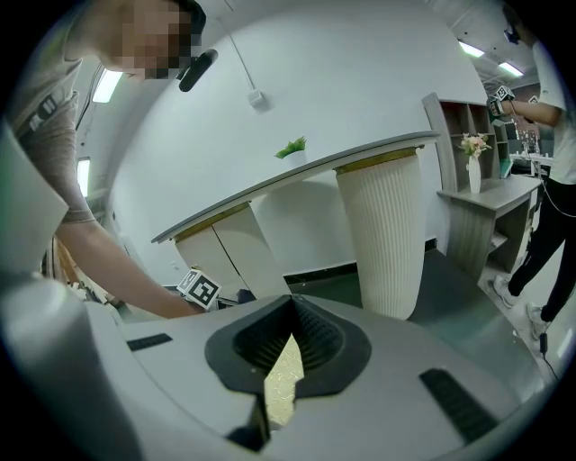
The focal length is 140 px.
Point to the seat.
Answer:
(283, 384)

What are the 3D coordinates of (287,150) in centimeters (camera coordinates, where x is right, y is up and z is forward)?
(-1.8, 35.7, 56.3)

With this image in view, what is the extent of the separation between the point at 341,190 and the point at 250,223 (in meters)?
0.391

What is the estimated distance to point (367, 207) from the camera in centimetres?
36.5

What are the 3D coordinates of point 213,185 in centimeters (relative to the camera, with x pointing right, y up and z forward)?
(-57.6, 33.4, 90.6)

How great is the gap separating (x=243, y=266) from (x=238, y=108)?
96.3 centimetres

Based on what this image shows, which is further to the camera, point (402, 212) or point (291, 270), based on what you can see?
point (291, 270)

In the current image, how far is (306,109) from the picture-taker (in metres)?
0.637

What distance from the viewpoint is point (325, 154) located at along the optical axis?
0.717 metres

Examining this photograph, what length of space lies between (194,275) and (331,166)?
1.310 feet

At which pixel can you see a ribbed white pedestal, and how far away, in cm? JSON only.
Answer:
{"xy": [388, 233], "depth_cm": 35.8}

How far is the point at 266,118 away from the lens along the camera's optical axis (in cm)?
68.9

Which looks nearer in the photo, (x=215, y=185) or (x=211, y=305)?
(x=211, y=305)

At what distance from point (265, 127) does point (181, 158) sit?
0.773 metres

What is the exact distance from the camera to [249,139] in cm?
75.1

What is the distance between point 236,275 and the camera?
504 millimetres

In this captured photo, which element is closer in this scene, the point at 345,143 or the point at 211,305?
the point at 211,305

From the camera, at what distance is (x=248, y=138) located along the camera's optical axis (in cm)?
75.0

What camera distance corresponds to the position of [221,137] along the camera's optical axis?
30.33 inches
